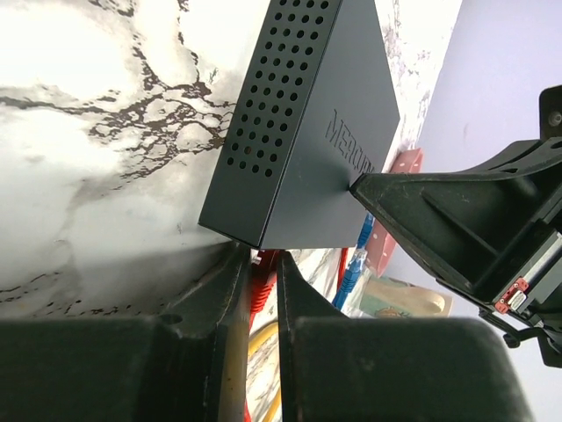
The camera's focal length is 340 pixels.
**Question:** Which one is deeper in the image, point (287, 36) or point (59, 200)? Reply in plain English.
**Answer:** Ranking point (59, 200) and point (287, 36) by depth, the farther comes out as point (287, 36).

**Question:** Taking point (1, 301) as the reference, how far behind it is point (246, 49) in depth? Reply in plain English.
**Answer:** Point (246, 49) is more remote from the camera than point (1, 301) by 4.3 cm.

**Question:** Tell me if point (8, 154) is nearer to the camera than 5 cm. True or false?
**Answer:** False.

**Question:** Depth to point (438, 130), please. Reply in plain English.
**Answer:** The picture puts point (438, 130) at a depth of 62.6 cm.

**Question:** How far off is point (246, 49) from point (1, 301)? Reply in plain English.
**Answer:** distance from point (1, 301) to point (246, 49) is roughly 9.4 cm

